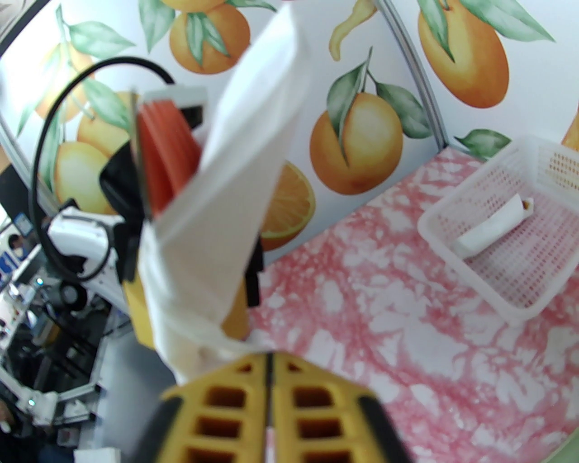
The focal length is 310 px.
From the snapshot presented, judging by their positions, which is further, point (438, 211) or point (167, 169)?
point (438, 211)

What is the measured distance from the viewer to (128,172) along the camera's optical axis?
0.227 m

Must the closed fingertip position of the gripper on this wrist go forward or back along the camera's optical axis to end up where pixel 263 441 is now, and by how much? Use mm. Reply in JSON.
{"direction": "back", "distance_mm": 44}

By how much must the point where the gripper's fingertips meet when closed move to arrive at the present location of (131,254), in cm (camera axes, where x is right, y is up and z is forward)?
(-7.6, 3.0, 5.7)

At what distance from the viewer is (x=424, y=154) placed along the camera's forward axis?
787 millimetres

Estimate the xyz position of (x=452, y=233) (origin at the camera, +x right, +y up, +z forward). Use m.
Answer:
(0.302, -0.024, 0.437)

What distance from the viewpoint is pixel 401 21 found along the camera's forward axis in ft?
1.911

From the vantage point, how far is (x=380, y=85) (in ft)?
2.250

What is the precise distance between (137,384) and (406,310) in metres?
0.660

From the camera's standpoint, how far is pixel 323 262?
65.7cm

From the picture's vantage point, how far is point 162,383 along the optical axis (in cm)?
59.4

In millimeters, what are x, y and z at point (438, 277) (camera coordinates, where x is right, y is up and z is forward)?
(285, -101, 450)

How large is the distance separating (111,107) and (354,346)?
708mm

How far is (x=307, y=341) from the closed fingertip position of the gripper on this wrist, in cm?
45.5

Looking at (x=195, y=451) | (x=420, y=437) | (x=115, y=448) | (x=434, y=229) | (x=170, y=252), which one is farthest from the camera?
(x=115, y=448)

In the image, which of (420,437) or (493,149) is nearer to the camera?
(420,437)

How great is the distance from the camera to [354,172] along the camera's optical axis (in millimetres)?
777

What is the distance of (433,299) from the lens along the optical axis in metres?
0.427

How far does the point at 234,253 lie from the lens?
0.251 feet

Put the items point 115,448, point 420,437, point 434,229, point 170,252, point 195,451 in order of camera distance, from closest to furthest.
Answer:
1. point 195,451
2. point 170,252
3. point 420,437
4. point 434,229
5. point 115,448

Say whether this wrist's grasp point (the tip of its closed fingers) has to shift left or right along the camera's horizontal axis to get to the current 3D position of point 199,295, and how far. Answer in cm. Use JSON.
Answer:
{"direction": "left", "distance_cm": 2.2}

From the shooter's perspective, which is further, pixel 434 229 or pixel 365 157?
pixel 365 157

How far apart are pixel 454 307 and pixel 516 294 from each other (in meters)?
0.111

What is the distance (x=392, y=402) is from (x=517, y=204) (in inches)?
15.48

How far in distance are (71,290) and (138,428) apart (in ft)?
1.846

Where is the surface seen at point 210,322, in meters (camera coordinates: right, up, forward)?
(-0.018, -0.031, 0.085)
